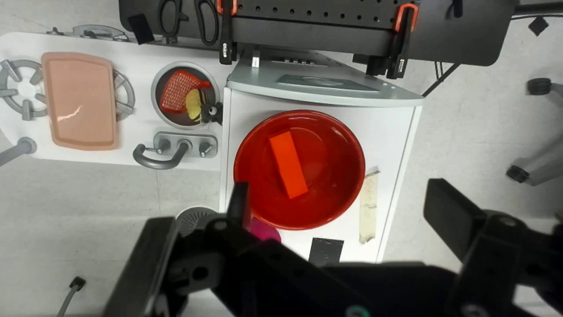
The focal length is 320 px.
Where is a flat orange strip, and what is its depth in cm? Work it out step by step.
Position in the image: (288, 165)
Endpoints: (279, 134), (298, 195)
Size in the image = √((298 − 279)² + (195 − 134)²) = 64 px
Physical size ≈ 8.8 cm
Distance from the camera = focal length × physical size / size in the image = 320 × 8.8 / 64 = 44.0 cm
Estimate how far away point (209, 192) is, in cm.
137.7
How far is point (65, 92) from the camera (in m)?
0.73
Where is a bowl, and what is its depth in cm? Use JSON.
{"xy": [331, 176], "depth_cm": 42.9}
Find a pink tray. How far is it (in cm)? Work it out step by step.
Position in the image: (81, 101)
Endpoints: (75, 52), (86, 150)
Size in the image = √((86 − 75)² + (150 − 52)²) = 99 px
Physical size ≈ 22.3 cm
Distance from the camera = focal length × physical size / size in the image = 320 × 22.3 / 99 = 72.1 cm
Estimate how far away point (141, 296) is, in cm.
8.2
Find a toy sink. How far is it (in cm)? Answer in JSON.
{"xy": [165, 114], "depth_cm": 78.5}
